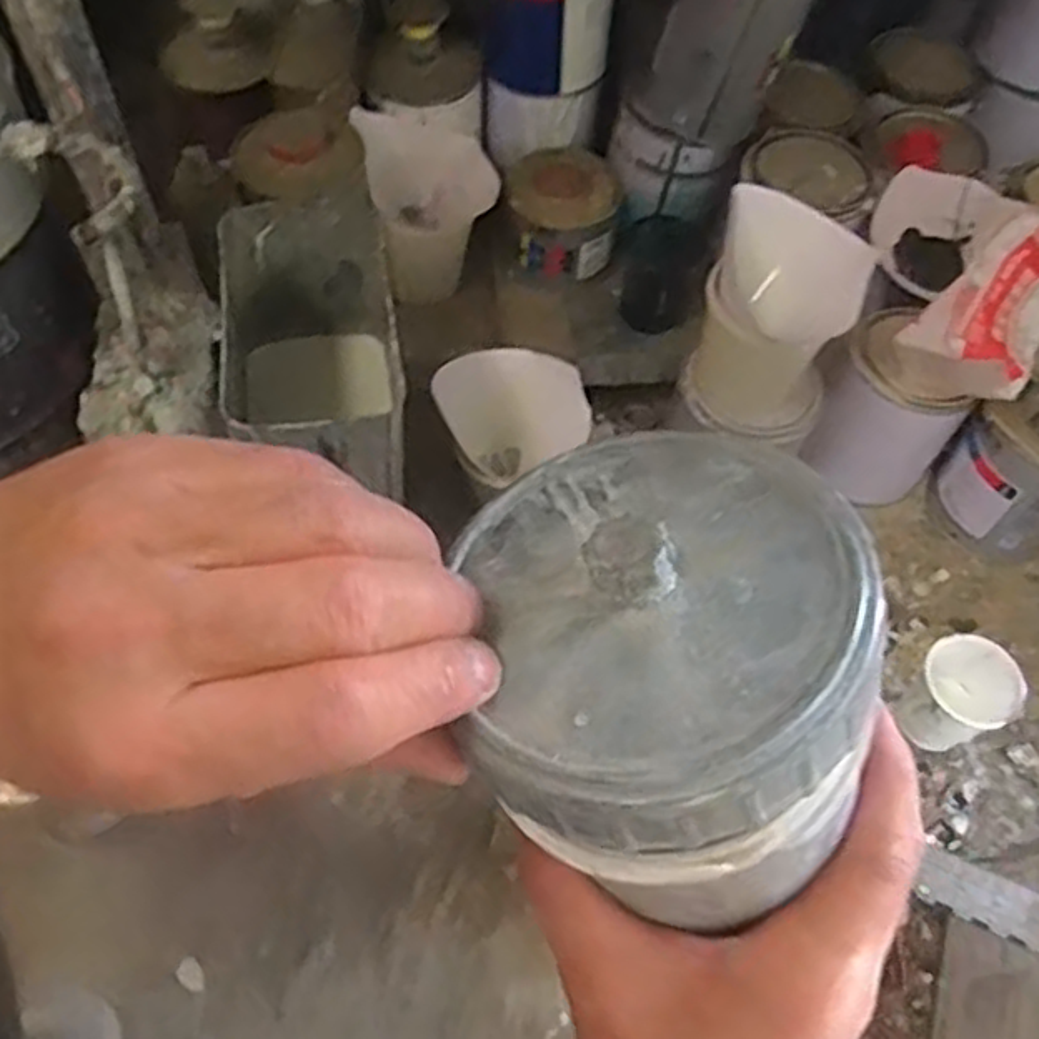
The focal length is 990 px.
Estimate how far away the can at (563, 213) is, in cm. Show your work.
Edges: (576, 147), (576, 280)
Real span ≈ 11.6 cm
Span in the image = 280 − 147 = 133 px
Distance from the camera = focal length × real span / span in the image = 990 × 11.6 / 133 = 86.3 cm
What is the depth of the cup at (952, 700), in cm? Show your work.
Edges: (894, 715), (1017, 664)
Real span ≈ 9.8 cm
Span in the image = √((1017 − 894)² + (715 − 664)²) = 133 px
Distance from the camera = focal length × real span / span in the image = 990 × 9.8 / 133 = 72.9 cm
